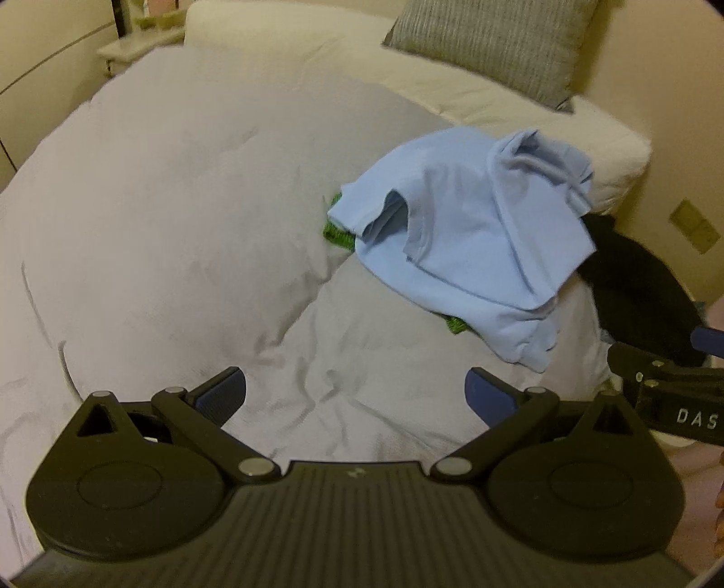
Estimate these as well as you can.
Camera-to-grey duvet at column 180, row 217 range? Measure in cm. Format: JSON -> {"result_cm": 45.5}
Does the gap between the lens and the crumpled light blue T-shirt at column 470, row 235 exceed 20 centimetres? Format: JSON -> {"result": true}
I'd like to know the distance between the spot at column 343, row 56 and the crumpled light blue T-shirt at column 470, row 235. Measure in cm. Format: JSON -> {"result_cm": 54.2}
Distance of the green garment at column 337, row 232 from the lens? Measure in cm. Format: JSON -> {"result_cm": 48.2}
